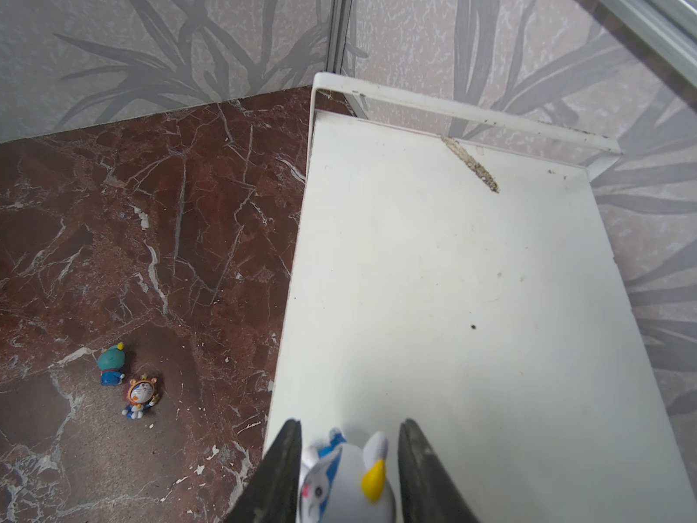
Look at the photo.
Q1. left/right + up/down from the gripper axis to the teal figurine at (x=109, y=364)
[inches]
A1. left by 12.0 in; down by 7.7 in

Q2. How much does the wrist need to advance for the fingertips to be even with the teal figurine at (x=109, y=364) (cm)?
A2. 23.0 cm

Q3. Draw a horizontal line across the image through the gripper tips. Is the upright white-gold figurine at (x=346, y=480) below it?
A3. yes

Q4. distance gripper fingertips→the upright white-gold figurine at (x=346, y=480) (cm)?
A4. 1.3 cm

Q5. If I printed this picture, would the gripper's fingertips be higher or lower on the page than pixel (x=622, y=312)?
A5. lower

